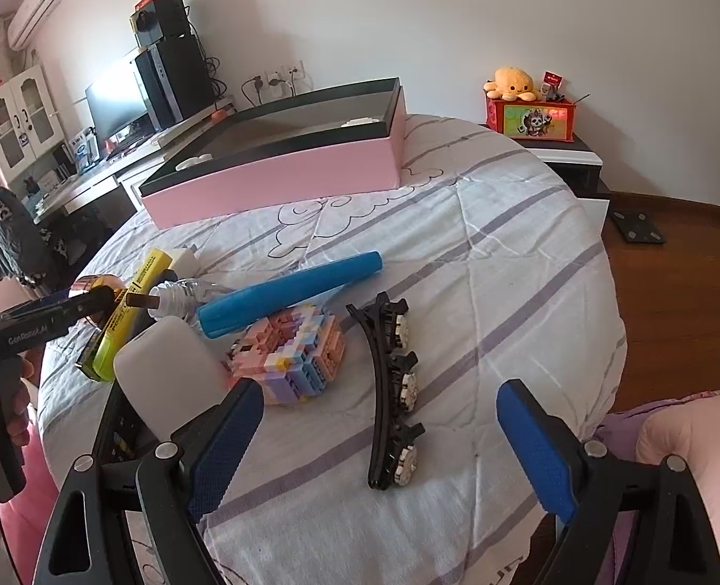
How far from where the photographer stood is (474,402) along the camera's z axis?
0.123m

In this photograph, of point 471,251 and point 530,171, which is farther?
point 530,171

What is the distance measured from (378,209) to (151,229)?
28.7 centimetres

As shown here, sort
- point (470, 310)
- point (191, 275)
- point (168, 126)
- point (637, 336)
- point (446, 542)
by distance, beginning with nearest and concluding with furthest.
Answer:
1. point (446, 542)
2. point (470, 310)
3. point (191, 275)
4. point (637, 336)
5. point (168, 126)

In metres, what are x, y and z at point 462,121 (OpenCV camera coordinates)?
(0.125, -0.215, 0.355)

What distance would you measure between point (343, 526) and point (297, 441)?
0.137ft

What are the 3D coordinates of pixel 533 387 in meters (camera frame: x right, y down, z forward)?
(0.073, 0.040, 0.120)

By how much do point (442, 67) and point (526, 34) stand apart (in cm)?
39.2

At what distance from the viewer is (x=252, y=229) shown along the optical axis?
266 millimetres

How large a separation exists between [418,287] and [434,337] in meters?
0.034

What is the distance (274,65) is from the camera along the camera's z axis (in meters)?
1.127

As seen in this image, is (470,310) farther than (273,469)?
Yes

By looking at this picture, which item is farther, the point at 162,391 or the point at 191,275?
the point at 191,275

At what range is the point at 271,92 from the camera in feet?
3.965

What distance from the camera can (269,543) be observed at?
0.096m

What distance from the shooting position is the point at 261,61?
1117mm

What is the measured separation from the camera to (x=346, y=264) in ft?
0.574

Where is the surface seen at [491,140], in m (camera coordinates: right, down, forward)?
(0.138, -0.163, 0.301)

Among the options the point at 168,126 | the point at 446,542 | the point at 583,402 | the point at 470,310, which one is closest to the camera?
the point at 446,542

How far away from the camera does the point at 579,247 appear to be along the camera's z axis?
6.72 inches

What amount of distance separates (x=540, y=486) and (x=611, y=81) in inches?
63.19

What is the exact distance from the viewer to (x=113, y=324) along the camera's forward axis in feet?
0.604

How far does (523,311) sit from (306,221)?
175mm
